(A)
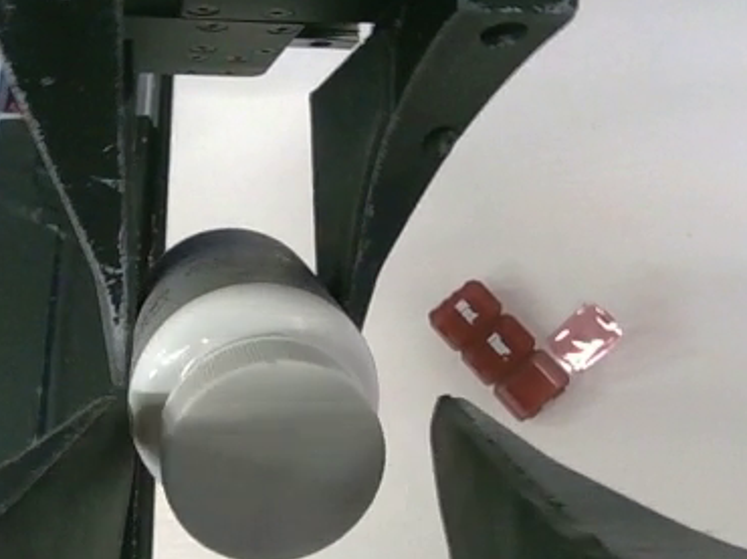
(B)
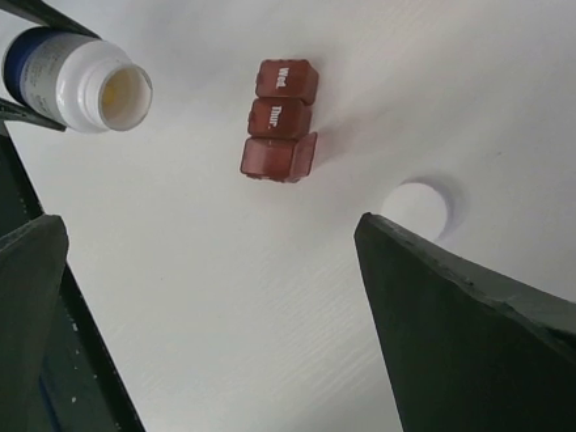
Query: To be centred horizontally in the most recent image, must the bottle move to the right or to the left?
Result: Right
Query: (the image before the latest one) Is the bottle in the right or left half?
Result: Left
